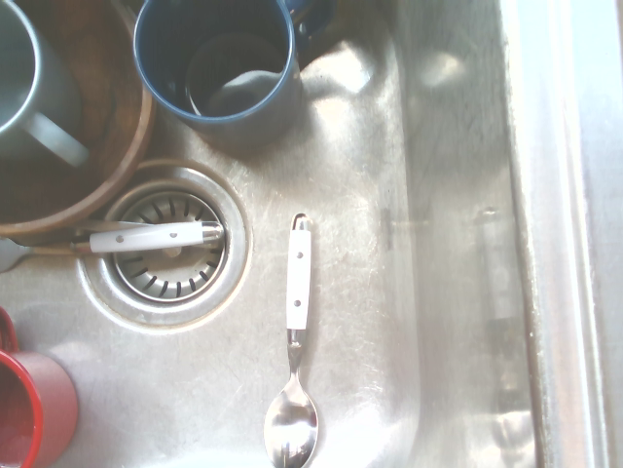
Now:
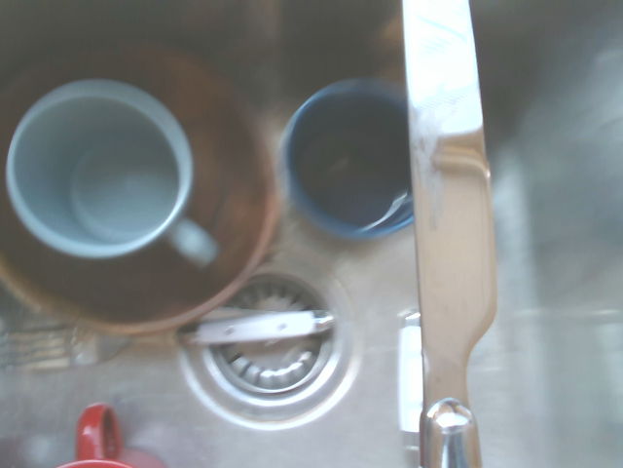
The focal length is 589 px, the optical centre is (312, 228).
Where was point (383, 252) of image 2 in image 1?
[272, 164]
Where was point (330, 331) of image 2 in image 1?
[225, 241]
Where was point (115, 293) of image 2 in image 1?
[5, 203]
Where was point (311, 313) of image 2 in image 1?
[201, 222]
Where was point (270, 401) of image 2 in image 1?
[165, 308]
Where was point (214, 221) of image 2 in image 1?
[101, 136]
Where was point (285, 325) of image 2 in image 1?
[176, 233]
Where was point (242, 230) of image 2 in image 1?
[125, 141]
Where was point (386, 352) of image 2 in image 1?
[276, 258]
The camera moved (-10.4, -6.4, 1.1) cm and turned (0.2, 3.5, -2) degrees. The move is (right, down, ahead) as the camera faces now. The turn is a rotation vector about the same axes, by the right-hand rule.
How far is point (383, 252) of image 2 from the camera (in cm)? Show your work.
In image 1: (272, 164)
Lens distortion: small
Corrected for the turn = (272, 164) rotated by (-0.2, -3.5, 2) degrees = (238, 164)
Parallax in x = 238 - 383 = -145 px
Pixels from centre = 238 - 312 = -74 px
Depth = (focal length × move right - pixels from centre × move ahead) / parallax = (589 × (-10.4) - (-74) × 1.1) / (-145) = (-6125.6 - (-81.4)) / (-145) = -6044.2 / (-145) = 41.7 cm
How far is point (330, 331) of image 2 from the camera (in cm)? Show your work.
In image 1: (225, 241)
Lens distortion: small
Corrected for the turn = (225, 241) rotated by (-0.2, -3.5, 2) degrees = (187, 240)
Parallax in x = 187 - 330 = -143 px
Pixels from centre = 187 - 312 = -125 px
Depth = (focal length × move right - pixels from centre × move ahead) / parallax = (589 × (-10.4) - (-125) × 1.1) / (-143) = (-6125.6 - (-137.5)) / (-143) = -5988.1 / (-143) = 41.9 cm
